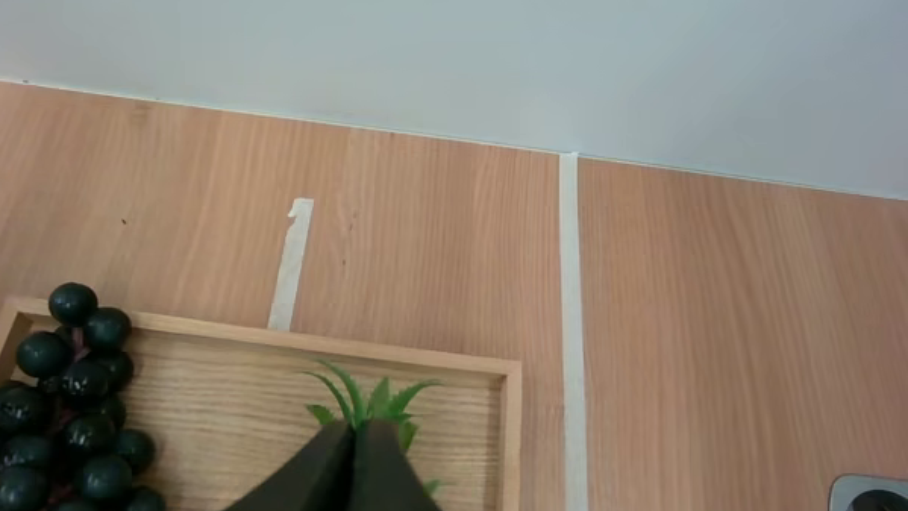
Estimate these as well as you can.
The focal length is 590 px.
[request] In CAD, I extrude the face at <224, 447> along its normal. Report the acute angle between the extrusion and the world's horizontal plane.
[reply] 89 degrees
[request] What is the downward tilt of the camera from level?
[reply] 62 degrees
